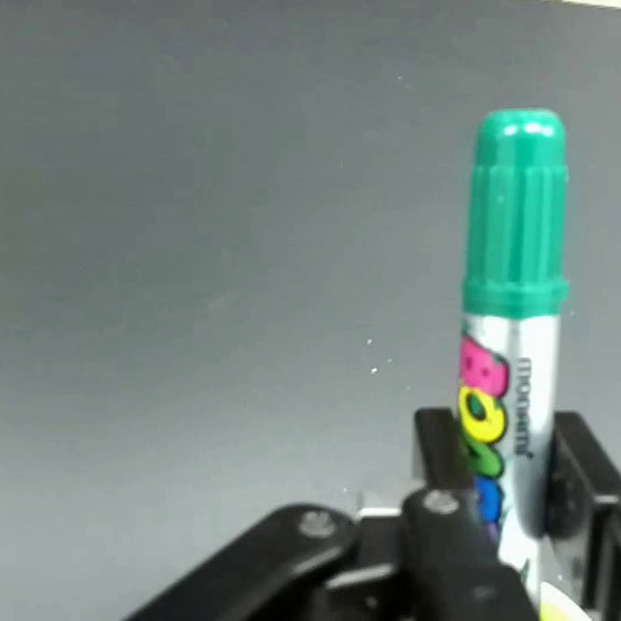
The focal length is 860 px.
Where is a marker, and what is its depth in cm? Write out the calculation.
Position in the image: (514, 250)
Endpoints: (460, 352), (556, 357)
Apparent span = √((556 − 460)² + (357 − 352)²) = 96 px
Real span ≈ 1.7 cm
Depth = focal length × real span / apparent span = 860 × 1.7 / 96 = 15.2 cm
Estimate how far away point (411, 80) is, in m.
0.41
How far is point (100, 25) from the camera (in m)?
0.38
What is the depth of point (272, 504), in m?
0.32
